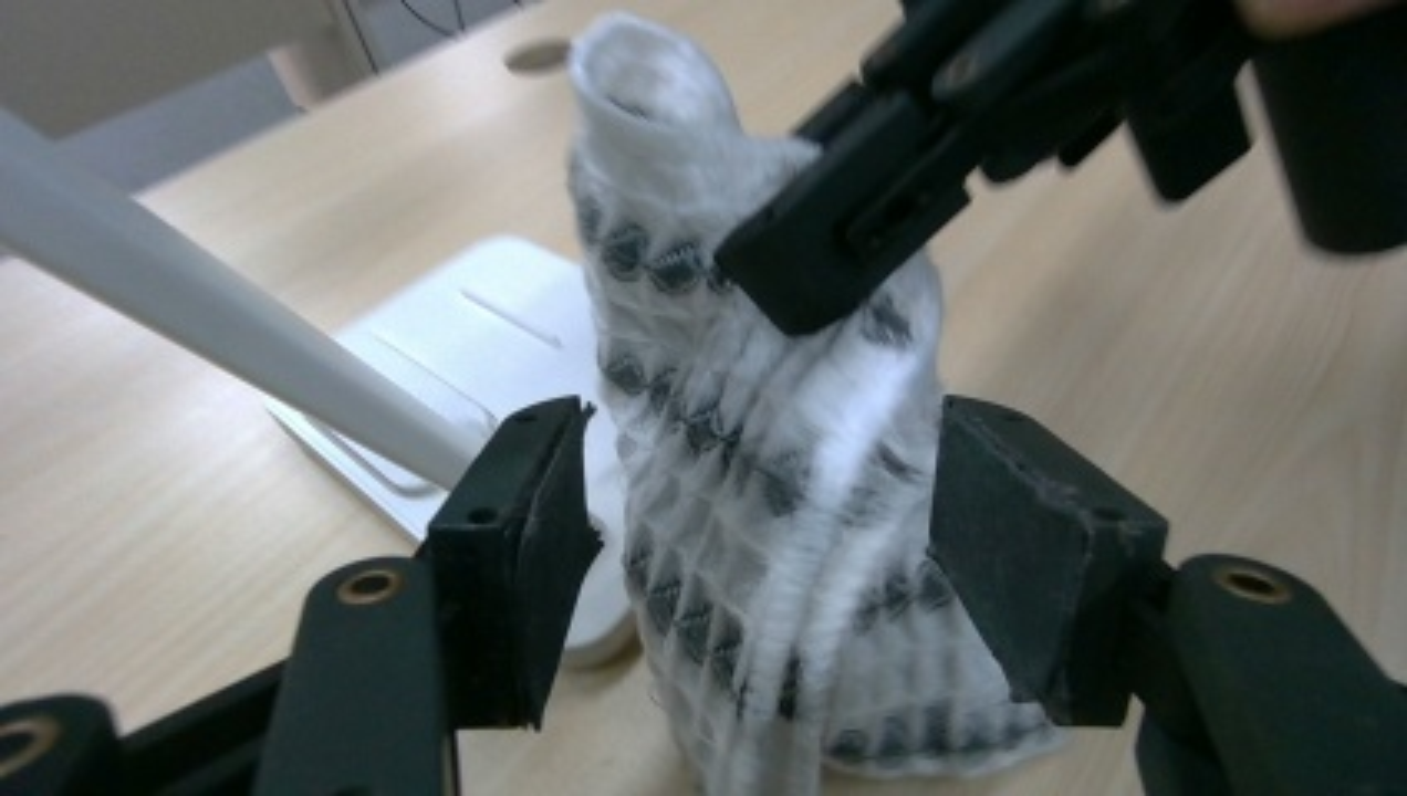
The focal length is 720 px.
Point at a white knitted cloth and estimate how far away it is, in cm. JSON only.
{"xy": [817, 655], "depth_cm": 12.8}
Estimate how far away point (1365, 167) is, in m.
0.143
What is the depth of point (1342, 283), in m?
0.266
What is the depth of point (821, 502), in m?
0.127
